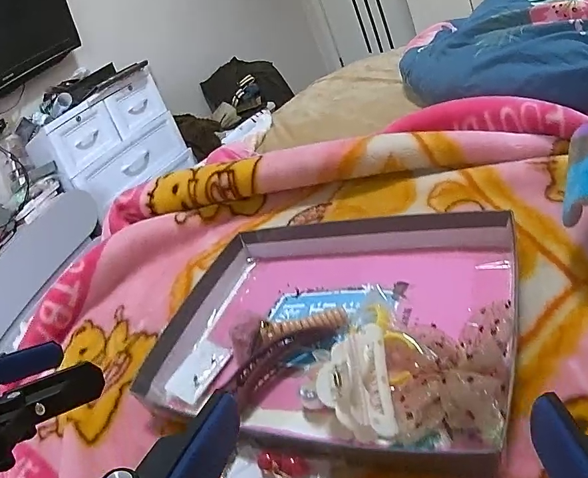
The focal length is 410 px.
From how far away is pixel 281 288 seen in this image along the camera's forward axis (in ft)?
1.38

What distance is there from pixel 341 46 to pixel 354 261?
10.878 feet

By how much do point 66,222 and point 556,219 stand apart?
1372 mm

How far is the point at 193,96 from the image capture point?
2247 mm

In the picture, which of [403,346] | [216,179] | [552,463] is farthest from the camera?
[216,179]

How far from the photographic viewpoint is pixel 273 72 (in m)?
2.30

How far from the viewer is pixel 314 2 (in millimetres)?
3076

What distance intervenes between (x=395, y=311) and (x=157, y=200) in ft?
1.50

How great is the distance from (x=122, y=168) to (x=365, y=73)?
963 millimetres

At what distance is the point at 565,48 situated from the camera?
1.342 ft

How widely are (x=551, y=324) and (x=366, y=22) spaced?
10.864 feet

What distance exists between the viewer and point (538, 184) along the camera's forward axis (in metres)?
0.39

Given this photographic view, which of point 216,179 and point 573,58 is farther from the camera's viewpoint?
point 216,179

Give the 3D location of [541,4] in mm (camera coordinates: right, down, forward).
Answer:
(335, -366, 451)

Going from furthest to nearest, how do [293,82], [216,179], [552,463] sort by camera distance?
[293,82], [216,179], [552,463]

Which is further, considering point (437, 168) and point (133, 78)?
point (133, 78)

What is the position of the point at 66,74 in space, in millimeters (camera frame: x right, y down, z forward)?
(-1080, -766, 1557)

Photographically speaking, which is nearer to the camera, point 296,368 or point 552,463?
point 552,463

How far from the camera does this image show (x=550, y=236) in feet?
1.05

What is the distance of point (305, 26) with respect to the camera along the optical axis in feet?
10.32

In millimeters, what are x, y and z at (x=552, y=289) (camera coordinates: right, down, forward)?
(203, 36, 275)

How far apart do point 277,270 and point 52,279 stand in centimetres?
109.0

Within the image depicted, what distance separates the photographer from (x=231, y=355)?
0.36 m
